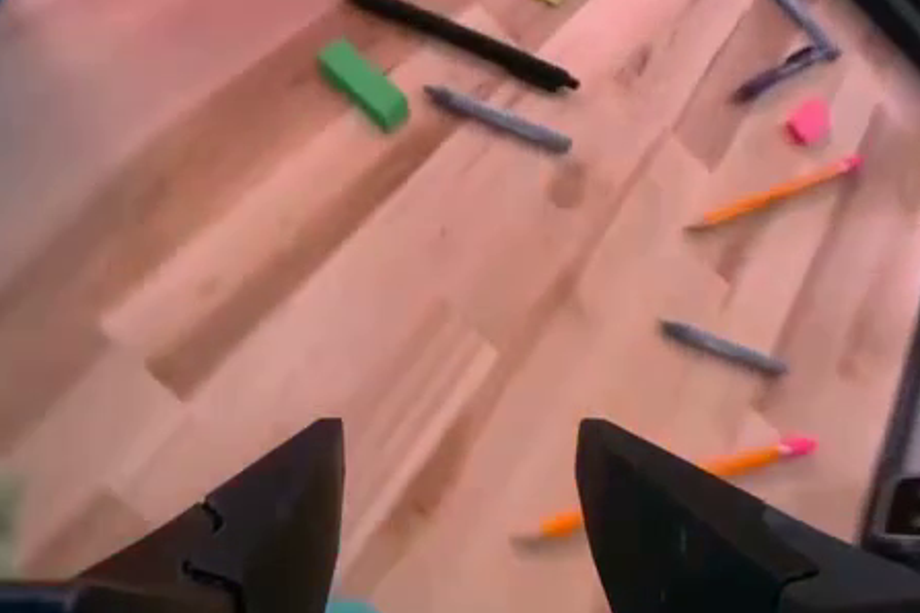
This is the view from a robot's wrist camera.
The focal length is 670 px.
Operator: If you number the objects in this photo along a horizontal line so that the black pen located at (x=534, y=70) gets a larger number than the orange pencil located at (x=752, y=204), do you start counting from the right or left?
Options: right | left
Robot: right
Operator: Drawing a vertical divider line midway between the grey crayon located at (x=445, y=97) and the orange pencil located at (x=752, y=204), which side of it is the orange pencil located at (x=752, y=204) on, right or left?
Options: left | right
Robot: right
Operator: If the robot's leftward approach in the camera view was meant to end in line with the black pen located at (x=534, y=70), which error did it make, overshot or stopped short?
Options: stopped short | overshot
Robot: overshot
